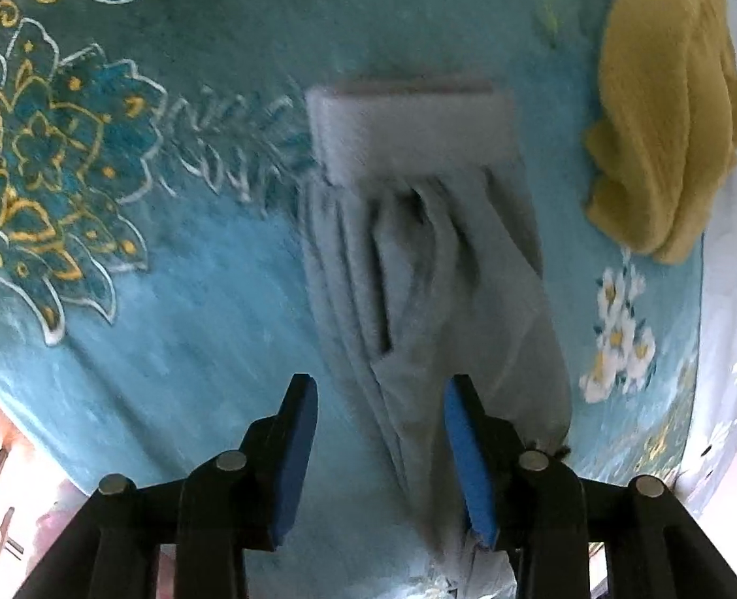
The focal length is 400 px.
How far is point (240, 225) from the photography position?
221 mm

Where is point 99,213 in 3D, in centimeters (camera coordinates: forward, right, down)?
(18.6, -15.2, -4.7)

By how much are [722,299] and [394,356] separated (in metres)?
0.553

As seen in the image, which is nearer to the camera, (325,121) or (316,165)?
(325,121)

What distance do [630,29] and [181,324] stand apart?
0.401m

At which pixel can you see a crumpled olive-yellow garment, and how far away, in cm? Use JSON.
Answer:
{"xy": [668, 114], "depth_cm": 22.1}

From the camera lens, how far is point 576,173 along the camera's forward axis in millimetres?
295

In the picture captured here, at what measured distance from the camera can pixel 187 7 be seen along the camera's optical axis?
0.538ft

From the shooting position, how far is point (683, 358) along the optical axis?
0.488 m

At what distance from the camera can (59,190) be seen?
0.560 feet

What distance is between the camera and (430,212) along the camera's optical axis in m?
0.200

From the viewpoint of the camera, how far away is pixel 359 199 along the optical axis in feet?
0.633

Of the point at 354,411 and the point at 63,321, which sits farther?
the point at 354,411

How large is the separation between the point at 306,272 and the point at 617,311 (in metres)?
0.337

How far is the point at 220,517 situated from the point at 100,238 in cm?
19.2

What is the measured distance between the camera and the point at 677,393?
521 mm

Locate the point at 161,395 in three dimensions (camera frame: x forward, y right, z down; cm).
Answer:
(23.5, -13.7, 6.4)
